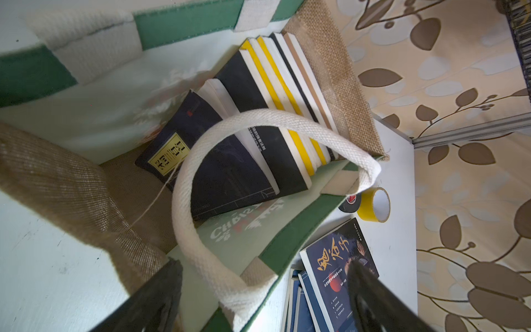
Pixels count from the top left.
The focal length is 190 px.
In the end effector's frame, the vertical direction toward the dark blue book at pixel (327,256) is down.
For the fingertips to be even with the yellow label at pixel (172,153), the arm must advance 0.17 metres.
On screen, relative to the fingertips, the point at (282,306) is lower.
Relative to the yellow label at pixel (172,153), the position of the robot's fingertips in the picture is lower.
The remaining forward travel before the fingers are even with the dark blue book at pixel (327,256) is 0.21 metres.
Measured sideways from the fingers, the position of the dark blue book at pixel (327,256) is 0.14 metres to the right.
